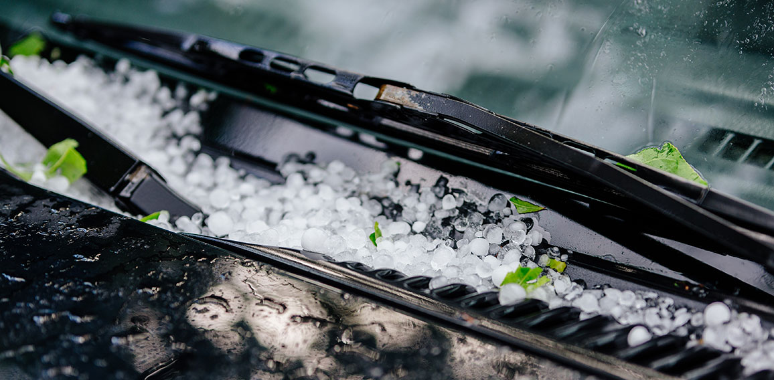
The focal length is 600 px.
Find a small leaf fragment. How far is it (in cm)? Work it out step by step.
Position in the image: (668, 162)
Edge pixels: (630, 154), (706, 181)
Size in the image = √((706 - 630)² + (181 - 154)²) = 81 px
Actual size ≈ 4.8 cm
Depth = focal length · actual size / size in the image = 600 · 4.8 / 81 = 35.6 cm
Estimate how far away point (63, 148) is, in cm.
45.2
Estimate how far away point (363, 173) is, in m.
0.446
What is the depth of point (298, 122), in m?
0.477
